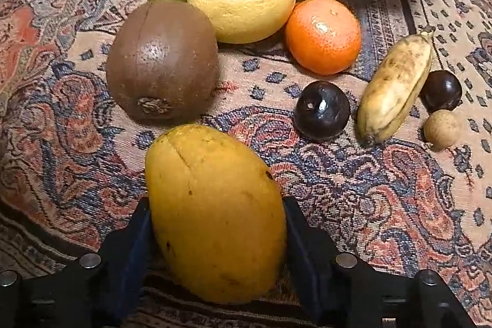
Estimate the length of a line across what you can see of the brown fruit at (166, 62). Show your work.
Real size ≈ 5.3 cm
Edge pixels: (107, 55), (219, 70)
Size in pixels = √((219 − 107)² + (70 − 55)²) = 113 px
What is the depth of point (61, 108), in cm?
15.9
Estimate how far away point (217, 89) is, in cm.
16.3
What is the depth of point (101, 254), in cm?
7.8
